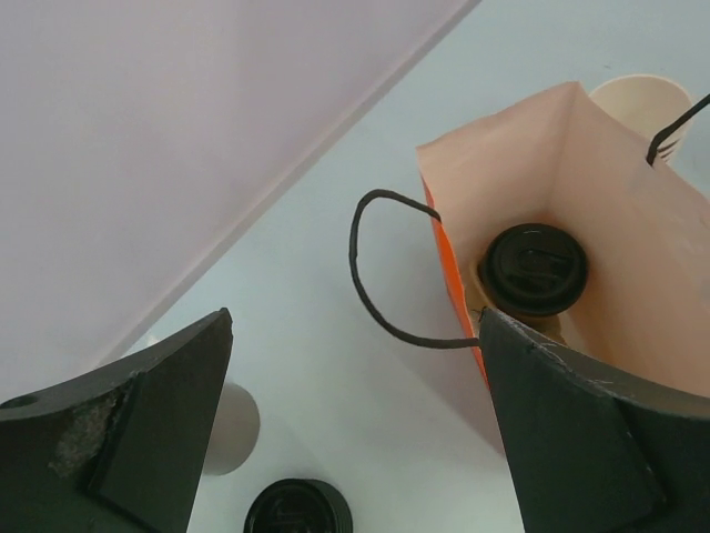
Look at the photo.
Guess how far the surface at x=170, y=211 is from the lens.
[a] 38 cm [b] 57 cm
b
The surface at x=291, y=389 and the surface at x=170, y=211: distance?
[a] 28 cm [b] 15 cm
a
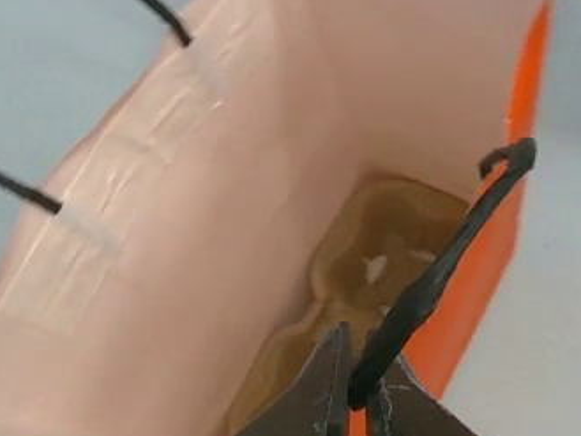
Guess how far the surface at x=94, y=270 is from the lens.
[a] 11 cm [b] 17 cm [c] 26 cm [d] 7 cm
c
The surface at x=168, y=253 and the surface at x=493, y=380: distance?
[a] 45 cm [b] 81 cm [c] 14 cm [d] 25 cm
d
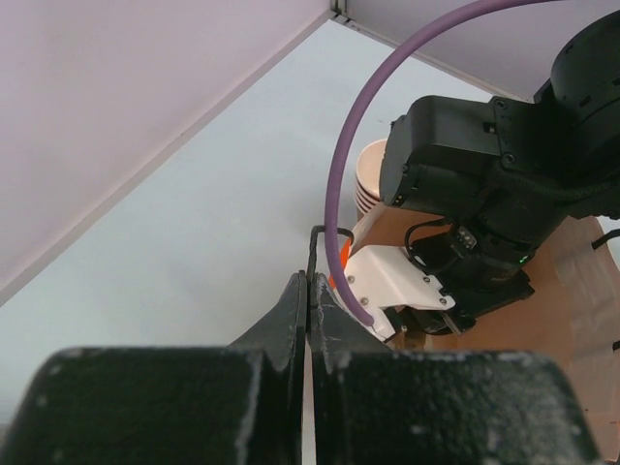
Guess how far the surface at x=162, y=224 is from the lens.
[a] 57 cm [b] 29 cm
a
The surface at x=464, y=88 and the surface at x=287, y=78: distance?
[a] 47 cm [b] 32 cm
b
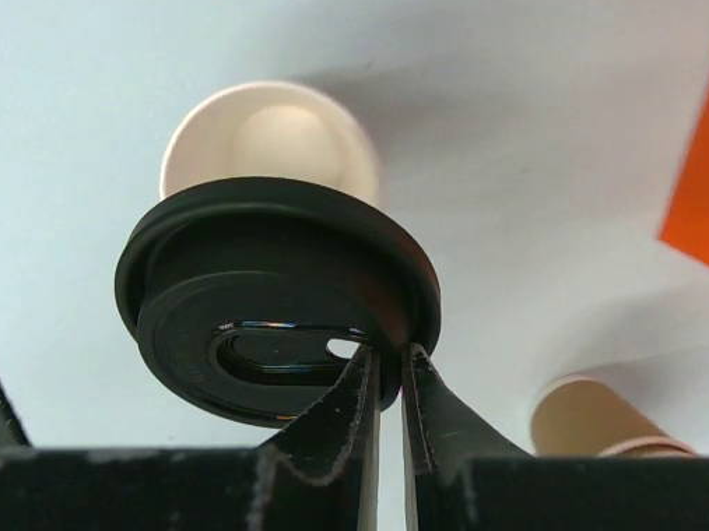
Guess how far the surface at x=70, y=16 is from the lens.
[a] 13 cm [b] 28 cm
b
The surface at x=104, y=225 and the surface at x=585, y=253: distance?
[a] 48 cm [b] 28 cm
b
